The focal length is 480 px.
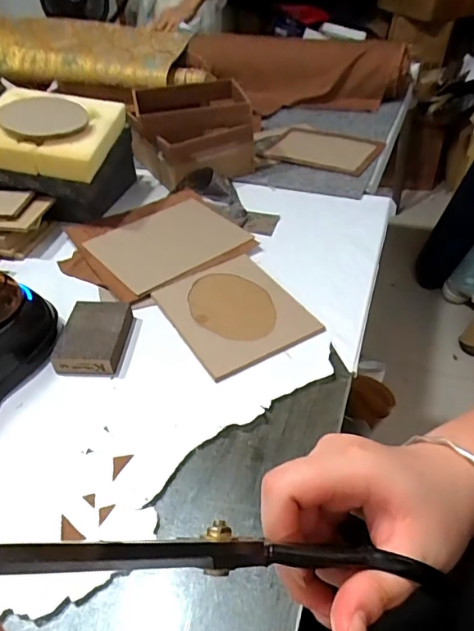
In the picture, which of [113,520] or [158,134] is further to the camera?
[158,134]

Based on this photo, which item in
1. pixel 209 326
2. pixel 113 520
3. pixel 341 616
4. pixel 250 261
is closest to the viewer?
pixel 341 616

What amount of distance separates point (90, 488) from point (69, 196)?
45.8 centimetres

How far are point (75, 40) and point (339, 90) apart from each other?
808mm

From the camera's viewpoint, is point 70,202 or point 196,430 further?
point 70,202

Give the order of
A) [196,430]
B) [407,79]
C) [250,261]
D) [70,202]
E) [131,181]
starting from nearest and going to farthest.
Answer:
[196,430] → [250,261] → [70,202] → [131,181] → [407,79]

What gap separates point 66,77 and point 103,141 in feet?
2.64

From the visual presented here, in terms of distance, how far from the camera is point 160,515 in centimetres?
41.0

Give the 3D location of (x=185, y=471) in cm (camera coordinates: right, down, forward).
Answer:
(-4.7, 14.5, 44.0)

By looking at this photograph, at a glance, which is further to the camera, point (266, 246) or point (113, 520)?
point (266, 246)

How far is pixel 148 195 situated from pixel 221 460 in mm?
573

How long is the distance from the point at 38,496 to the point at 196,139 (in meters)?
0.61

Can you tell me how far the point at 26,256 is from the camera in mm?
719

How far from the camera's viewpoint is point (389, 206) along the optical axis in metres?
0.78

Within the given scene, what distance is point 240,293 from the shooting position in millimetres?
619

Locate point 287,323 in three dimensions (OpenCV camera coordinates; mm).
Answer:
(61, 9, 574)

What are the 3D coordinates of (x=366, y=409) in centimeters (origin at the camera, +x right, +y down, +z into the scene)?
(22.7, 16.4, 83.0)

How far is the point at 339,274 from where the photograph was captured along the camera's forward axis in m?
0.66

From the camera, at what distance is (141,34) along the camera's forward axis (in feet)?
4.21

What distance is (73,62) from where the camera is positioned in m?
1.28

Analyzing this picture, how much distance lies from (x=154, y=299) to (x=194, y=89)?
505 mm

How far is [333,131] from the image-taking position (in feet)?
3.41

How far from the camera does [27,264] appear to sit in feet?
2.29
